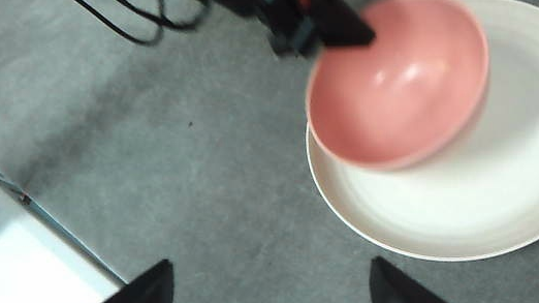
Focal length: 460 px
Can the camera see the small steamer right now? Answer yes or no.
no

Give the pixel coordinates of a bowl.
397,82

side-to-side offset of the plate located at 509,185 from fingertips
right by 160 mm

